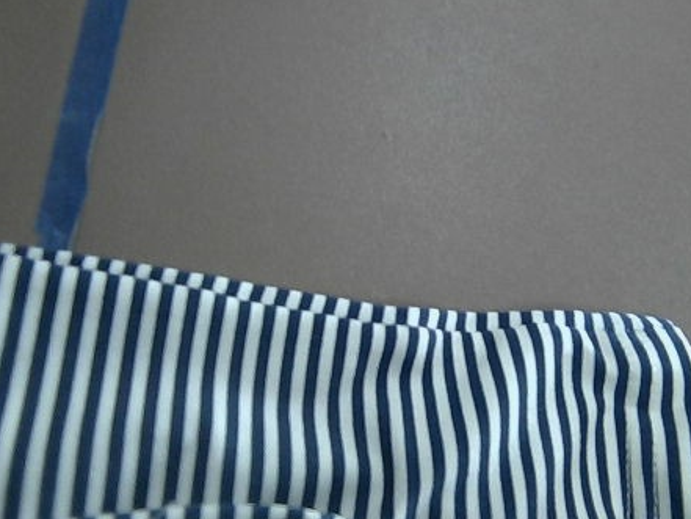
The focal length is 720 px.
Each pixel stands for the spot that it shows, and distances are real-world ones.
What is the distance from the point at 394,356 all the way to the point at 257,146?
0.221 ft

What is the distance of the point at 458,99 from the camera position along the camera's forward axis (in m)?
0.217

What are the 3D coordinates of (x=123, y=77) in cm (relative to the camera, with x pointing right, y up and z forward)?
(-5.8, 4.7, 19.5)

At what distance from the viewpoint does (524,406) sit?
187mm

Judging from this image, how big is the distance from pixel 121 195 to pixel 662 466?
0.159 metres

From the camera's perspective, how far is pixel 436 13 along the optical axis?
8.80 inches

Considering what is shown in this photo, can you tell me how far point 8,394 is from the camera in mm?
163

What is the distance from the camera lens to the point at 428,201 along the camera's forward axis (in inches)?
8.08

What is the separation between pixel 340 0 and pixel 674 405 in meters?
0.151

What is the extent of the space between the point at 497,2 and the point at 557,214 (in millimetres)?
71

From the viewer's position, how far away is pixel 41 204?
181 mm

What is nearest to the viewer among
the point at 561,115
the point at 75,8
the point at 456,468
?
the point at 456,468

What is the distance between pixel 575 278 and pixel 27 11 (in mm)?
165

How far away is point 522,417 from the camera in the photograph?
0.186 meters

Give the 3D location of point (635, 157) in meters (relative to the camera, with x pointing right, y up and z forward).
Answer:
(0.091, 0.032, 0.225)

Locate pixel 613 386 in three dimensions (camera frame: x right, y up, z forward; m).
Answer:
(0.074, -0.035, 0.194)

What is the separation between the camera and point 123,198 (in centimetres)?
18.6

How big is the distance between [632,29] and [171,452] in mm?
195

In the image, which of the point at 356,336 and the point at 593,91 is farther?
the point at 593,91

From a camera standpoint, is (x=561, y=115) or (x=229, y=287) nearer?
(x=229, y=287)

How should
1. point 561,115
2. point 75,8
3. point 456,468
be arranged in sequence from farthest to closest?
point 561,115, point 75,8, point 456,468

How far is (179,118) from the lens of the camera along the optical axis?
0.642 feet

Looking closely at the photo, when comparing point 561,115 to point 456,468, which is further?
point 561,115
